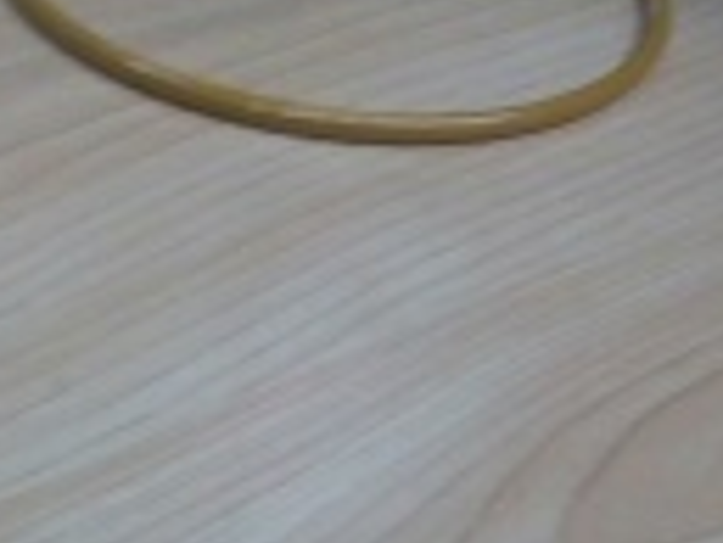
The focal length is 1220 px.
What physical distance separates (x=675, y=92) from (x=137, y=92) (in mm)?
116

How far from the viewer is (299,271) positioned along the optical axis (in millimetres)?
216

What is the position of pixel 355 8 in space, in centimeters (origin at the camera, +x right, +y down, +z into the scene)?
(-0.3, -6.1, 29.3)

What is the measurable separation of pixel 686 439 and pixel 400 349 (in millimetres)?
44

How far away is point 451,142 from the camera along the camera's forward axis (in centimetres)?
25.6

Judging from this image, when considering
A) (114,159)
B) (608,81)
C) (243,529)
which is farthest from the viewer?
(608,81)

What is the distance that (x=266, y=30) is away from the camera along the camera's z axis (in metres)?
0.277

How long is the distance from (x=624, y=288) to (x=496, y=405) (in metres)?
0.043

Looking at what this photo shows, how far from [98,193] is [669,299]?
10.1 centimetres

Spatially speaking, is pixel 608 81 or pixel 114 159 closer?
pixel 114 159

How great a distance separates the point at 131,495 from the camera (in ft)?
0.555

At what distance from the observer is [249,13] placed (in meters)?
0.281

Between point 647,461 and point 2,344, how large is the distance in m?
0.099

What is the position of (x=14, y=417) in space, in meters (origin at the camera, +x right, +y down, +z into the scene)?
(-0.051, 0.022, 0.176)

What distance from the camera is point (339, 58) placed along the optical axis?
10.76 inches

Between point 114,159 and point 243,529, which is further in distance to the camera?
point 114,159

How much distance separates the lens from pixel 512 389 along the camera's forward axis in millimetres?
203

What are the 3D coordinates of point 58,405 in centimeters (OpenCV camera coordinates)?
(-4.5, 2.0, 17.9)

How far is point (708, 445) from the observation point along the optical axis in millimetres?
203

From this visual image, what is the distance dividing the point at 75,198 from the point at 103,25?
0.205ft

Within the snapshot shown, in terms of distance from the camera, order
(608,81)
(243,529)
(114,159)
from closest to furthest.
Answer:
(243,529) < (114,159) < (608,81)

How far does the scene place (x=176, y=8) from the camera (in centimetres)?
27.7
